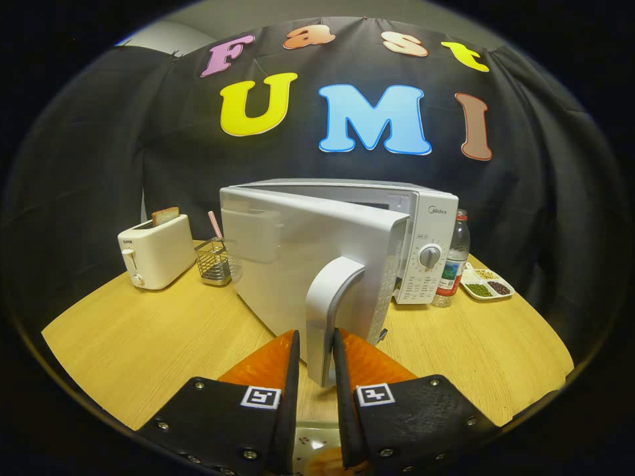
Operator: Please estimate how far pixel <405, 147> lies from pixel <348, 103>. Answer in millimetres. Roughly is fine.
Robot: approx. 241 millimetres
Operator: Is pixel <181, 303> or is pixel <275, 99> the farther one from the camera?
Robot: pixel <275, 99>
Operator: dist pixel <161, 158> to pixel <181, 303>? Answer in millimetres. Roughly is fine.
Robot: approx. 752 millimetres
